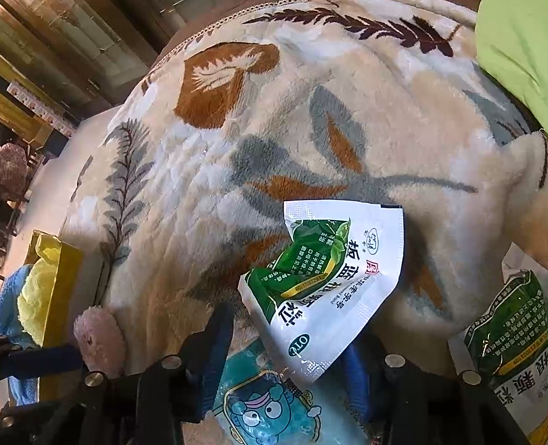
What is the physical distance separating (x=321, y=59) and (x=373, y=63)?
40 millimetres

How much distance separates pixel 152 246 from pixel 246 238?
0.240ft

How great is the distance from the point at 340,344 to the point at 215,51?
28.6 cm

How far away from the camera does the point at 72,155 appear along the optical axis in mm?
1601

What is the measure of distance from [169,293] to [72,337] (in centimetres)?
11.0

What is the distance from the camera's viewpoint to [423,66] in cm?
14.1

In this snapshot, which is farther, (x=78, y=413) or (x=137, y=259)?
(x=137, y=259)

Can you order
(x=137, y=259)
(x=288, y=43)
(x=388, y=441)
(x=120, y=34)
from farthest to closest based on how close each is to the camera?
(x=120, y=34) → (x=288, y=43) → (x=137, y=259) → (x=388, y=441)

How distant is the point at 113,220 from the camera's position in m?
0.210

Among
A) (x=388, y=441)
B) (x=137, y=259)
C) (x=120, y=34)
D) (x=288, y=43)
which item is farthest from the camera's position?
(x=120, y=34)

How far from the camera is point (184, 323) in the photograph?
0.141 meters

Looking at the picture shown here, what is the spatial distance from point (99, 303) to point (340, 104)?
23.2 centimetres

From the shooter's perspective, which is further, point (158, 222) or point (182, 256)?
point (158, 222)

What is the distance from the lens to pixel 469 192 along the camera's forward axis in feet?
0.348

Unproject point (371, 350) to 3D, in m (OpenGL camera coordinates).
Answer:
(0.033, -0.043, -0.081)

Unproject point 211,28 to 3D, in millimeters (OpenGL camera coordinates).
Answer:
(-84, 261, -290)

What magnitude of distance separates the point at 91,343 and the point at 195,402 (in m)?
0.122

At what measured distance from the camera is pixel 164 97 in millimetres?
256

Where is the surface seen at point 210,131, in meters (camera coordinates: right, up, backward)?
(-0.047, 0.067, -0.188)

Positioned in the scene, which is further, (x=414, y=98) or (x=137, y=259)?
(x=137, y=259)

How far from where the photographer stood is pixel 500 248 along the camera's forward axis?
0.303ft

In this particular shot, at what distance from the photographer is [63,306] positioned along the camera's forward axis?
15.4 cm

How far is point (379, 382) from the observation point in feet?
0.216
